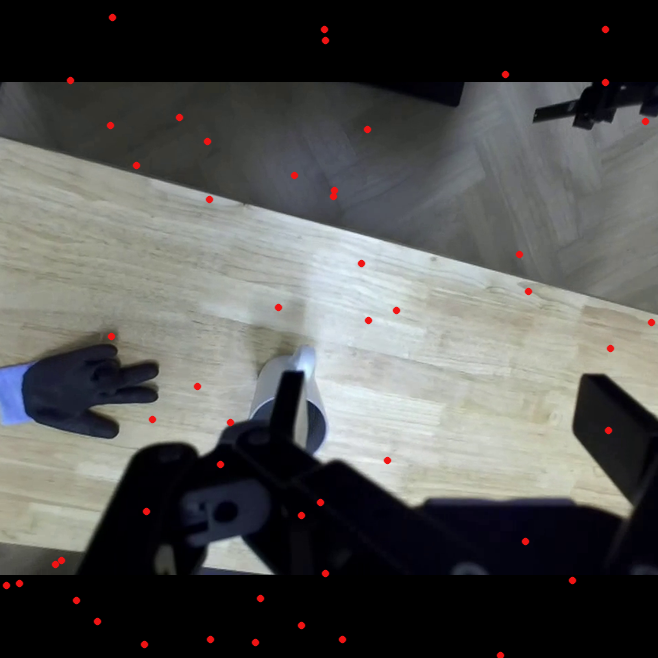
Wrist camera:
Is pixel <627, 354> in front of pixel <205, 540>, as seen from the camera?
nope
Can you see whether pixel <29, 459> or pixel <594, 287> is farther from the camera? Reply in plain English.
My answer is pixel <594, 287>.
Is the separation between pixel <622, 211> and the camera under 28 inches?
nope
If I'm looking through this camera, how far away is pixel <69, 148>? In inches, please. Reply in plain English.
Pixel <69, 148> sits about 46.4 inches away.
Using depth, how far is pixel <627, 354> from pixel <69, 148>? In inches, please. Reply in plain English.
My estimate is 47.5 inches.
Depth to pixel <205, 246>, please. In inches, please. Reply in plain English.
It's about 22.8 inches away.
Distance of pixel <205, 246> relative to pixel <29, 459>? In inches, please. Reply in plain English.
Roughly 14.0 inches.
